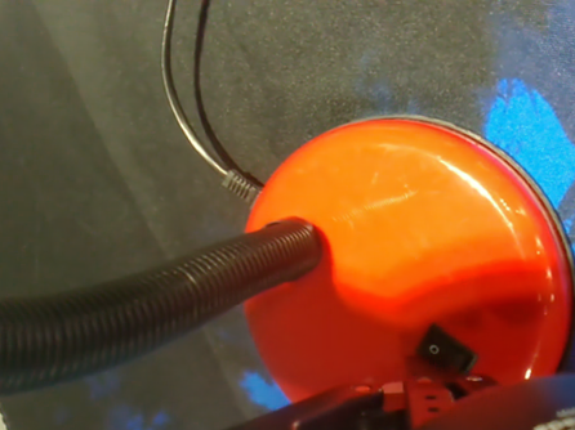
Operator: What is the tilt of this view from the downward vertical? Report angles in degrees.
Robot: 34°
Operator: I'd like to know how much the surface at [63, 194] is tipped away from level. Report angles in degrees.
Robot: 0°
